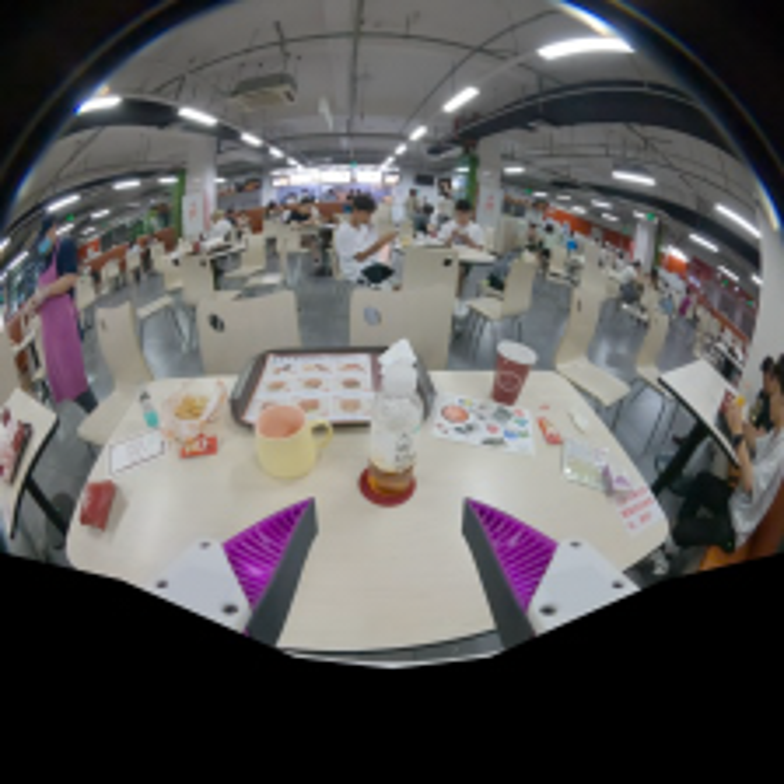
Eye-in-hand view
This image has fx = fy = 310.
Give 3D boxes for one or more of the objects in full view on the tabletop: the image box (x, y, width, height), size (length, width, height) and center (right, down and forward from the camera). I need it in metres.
- yellow mug: [256, 406, 76, 74]; [0.116, 0.101, 0.088]; [-0.163, 0.082, 0.477] m

